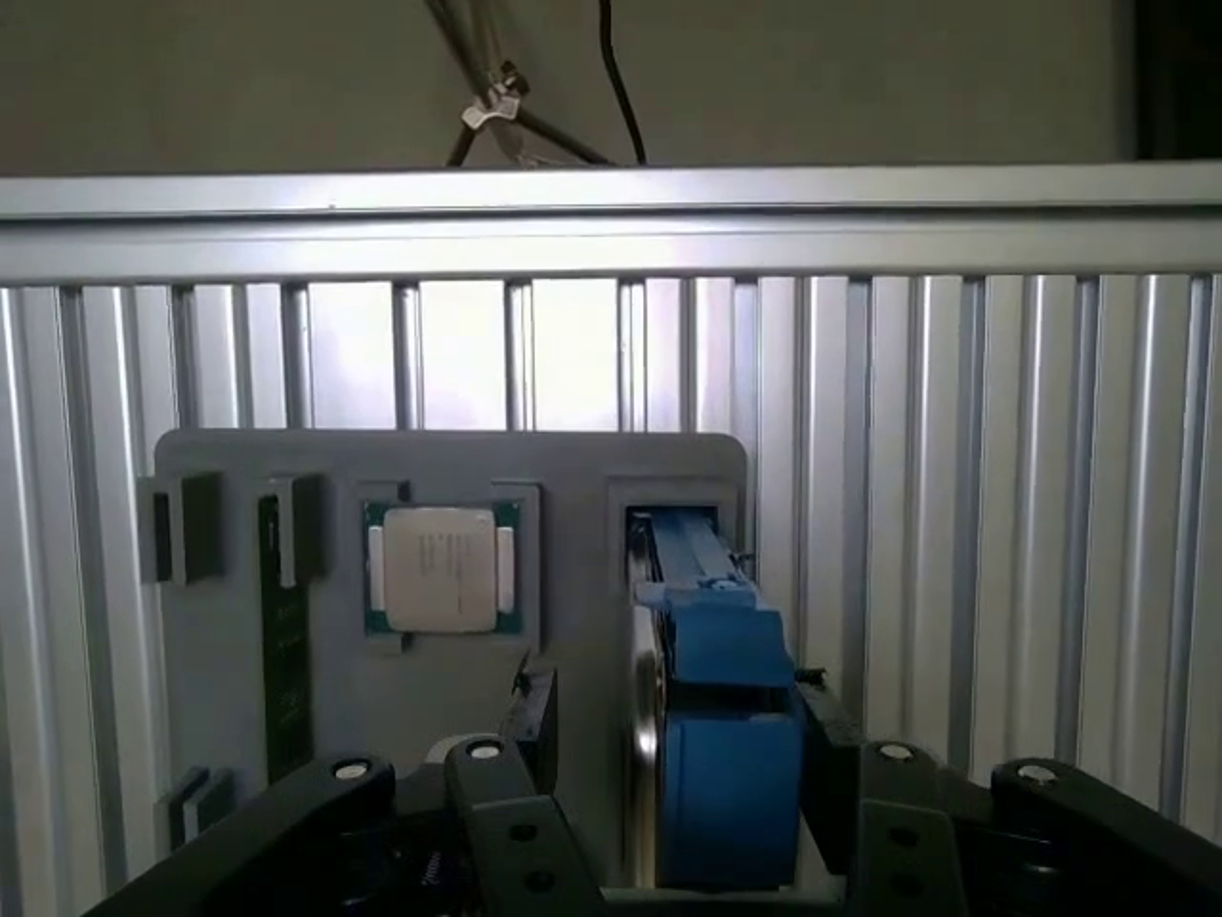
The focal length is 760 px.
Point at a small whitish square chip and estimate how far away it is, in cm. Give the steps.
Location: (440, 549)
Edges: (438, 508), (441, 630)
Size in the image = √((441 − 438)² + (630 − 508)²) = 122 px
Actual size ≈ 4.1 cm
Distance = focal length × actual size / size in the image = 760 × 4.1 / 122 = 25.5 cm
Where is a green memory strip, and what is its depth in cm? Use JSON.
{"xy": [287, 602], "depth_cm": 24.9}
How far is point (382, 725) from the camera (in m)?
0.266
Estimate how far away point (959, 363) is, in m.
0.266
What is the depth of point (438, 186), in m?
0.261
